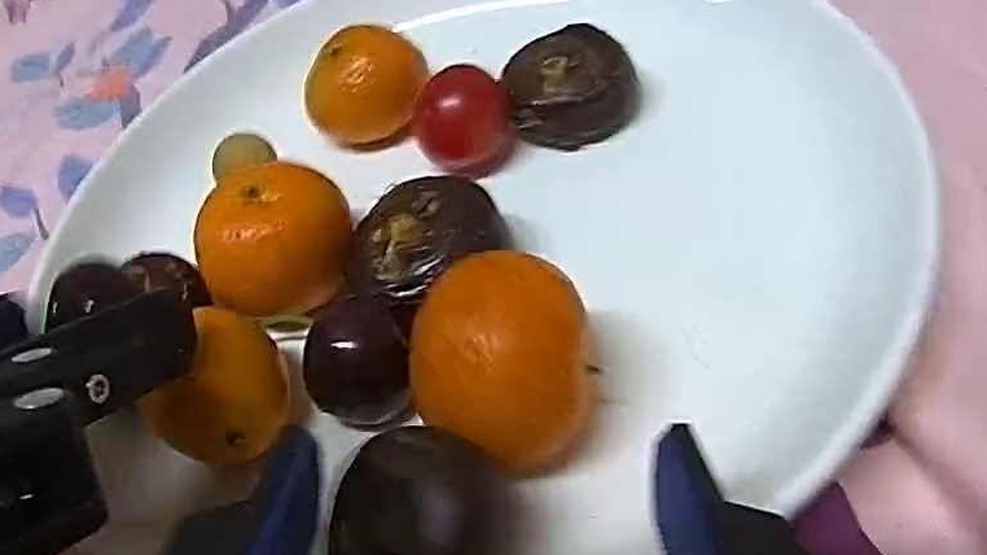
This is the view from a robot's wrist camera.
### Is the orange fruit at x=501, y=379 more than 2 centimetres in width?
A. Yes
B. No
A

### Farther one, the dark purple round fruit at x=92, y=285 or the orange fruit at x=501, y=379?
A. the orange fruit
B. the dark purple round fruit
B

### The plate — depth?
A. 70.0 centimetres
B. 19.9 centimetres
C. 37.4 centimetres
B

